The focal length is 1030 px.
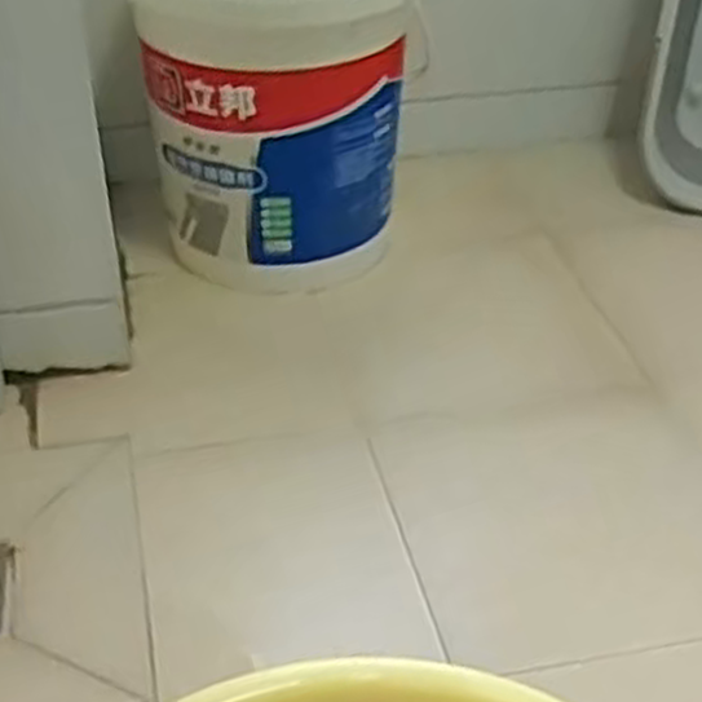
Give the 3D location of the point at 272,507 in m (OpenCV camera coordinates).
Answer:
(-0.069, 0.137, 0.888)

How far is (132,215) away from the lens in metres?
1.27

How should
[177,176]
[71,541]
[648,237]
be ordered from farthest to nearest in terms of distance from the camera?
[648,237] → [177,176] → [71,541]

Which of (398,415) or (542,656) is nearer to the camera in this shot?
(542,656)

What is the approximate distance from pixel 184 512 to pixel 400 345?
0.959ft

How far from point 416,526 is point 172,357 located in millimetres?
335

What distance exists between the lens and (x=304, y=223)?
1090mm

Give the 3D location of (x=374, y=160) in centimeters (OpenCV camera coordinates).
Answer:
(2.4, -19.5, 109.2)

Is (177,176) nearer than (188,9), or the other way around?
(188,9)

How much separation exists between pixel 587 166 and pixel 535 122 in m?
0.13

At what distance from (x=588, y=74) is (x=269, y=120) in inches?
21.38

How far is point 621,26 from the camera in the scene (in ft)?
4.38

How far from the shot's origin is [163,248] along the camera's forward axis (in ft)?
4.04

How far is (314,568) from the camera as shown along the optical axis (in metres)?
0.84

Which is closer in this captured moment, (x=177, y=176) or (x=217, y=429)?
(x=217, y=429)

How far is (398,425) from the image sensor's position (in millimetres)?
950

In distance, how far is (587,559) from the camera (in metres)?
0.84

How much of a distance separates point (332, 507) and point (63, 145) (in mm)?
404

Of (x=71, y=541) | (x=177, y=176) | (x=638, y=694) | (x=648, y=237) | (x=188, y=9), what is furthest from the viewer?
(x=648, y=237)

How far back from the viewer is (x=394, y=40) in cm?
103.3

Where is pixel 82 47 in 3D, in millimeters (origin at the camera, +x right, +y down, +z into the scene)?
(-234, -262, 919)

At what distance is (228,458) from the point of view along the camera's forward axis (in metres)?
0.93

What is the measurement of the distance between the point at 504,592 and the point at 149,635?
286 millimetres
